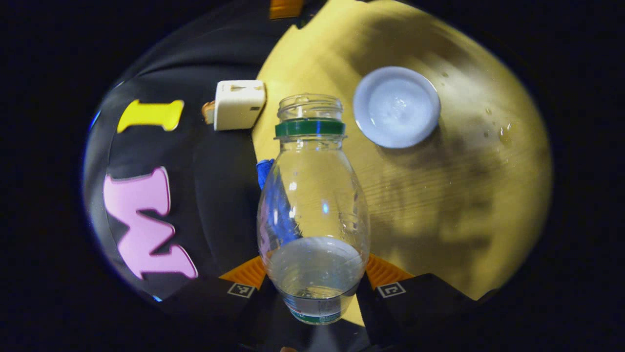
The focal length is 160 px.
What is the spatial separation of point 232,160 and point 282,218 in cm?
51.3

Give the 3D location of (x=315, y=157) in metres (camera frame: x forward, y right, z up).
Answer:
(0.074, 0.001, 0.011)

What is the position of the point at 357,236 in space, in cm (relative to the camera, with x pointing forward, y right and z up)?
(7.2, 2.3, -3.4)

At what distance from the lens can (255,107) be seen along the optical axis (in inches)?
17.27

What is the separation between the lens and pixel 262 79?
43.1cm

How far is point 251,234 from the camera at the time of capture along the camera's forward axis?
1.430 ft

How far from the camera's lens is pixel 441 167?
121 mm

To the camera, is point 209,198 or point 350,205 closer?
point 350,205

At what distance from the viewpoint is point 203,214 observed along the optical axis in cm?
36.7

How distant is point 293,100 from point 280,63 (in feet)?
1.366

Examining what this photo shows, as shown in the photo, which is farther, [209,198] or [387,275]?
[209,198]

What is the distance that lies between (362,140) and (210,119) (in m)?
0.520

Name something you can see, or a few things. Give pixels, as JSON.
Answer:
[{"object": "clear water bottle", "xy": [312, 205]}, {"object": "white teacup", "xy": [396, 107]}]

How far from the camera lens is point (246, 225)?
440mm

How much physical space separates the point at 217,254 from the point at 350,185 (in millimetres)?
466

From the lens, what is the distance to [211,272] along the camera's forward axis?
298 millimetres

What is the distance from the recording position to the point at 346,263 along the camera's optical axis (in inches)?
2.73

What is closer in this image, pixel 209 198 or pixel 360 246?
pixel 360 246
